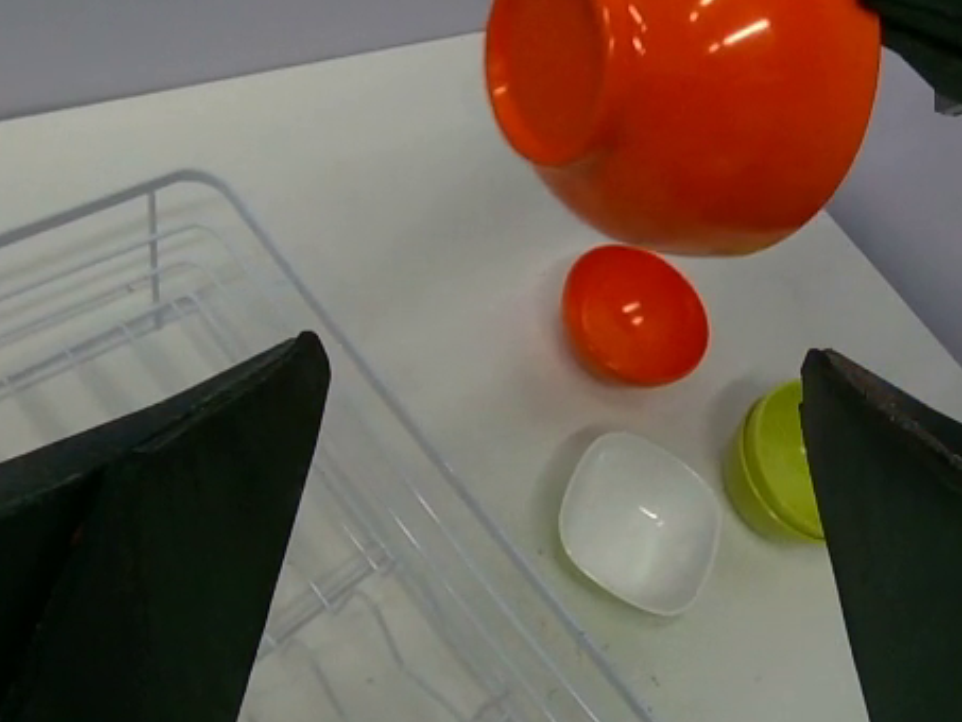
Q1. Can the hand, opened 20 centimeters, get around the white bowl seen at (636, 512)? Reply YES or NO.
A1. YES

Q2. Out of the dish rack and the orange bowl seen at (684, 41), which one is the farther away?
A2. The dish rack

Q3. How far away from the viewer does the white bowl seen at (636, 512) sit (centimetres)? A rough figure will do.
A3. 55 centimeters

